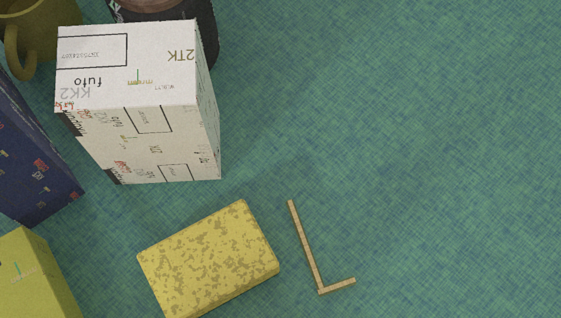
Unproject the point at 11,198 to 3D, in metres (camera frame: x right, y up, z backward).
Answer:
(-0.207, -0.030, -0.555)

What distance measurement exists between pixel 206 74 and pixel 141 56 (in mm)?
74

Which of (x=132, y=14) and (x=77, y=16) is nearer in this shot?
(x=132, y=14)

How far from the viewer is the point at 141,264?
575 millimetres

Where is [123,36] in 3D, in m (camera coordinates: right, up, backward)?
(-0.106, 0.083, -0.487)

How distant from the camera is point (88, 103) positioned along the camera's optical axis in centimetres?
47.2

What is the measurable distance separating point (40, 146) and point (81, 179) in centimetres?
11.8

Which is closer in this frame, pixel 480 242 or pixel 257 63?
pixel 480 242

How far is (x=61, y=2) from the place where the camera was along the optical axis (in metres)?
0.63

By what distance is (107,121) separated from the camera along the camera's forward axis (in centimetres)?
49.3

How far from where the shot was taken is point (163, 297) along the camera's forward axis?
0.57 m

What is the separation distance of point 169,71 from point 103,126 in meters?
0.06

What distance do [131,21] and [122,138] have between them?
9.2 centimetres

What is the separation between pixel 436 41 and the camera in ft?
2.22

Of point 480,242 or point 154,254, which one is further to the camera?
point 480,242

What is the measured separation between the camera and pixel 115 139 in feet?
1.73

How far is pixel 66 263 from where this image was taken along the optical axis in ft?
2.02
